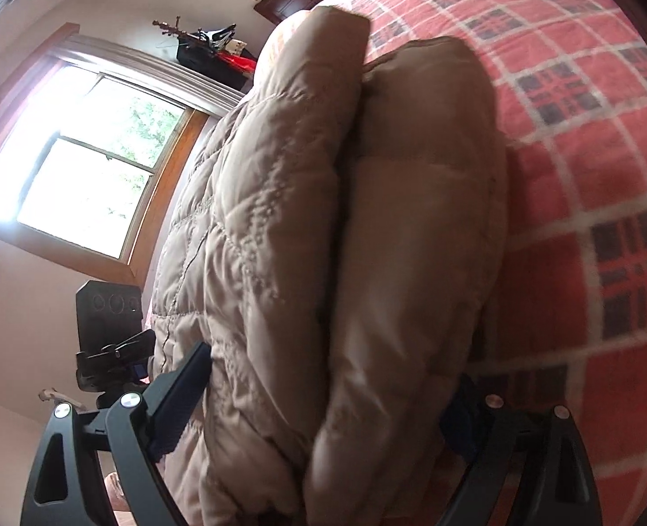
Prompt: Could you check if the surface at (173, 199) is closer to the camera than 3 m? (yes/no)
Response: yes

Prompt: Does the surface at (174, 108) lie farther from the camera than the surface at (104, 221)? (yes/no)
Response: yes

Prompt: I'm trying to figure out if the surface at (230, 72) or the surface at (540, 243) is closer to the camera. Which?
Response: surface at (540, 243)

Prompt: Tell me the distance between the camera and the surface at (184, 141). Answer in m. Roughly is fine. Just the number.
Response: 1.7

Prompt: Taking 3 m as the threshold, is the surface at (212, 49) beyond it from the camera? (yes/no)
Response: no

